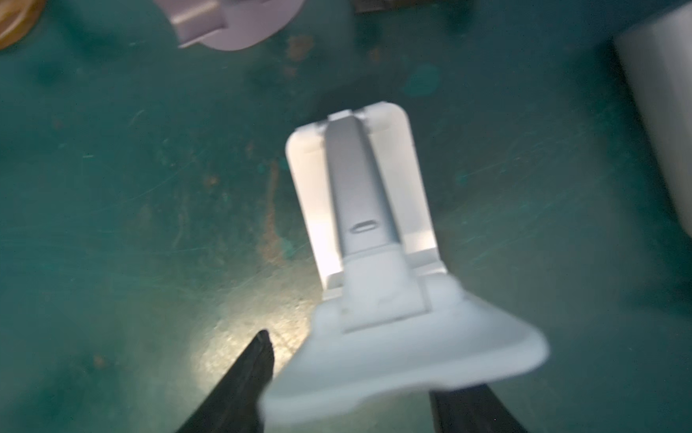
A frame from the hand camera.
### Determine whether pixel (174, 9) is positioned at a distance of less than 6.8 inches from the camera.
Yes.

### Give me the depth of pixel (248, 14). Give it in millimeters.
133 millimeters.

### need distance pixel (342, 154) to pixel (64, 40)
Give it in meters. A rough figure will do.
0.18 meters.

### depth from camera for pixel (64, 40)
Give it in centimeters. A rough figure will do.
14 centimeters.

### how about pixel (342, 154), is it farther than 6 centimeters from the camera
Yes.

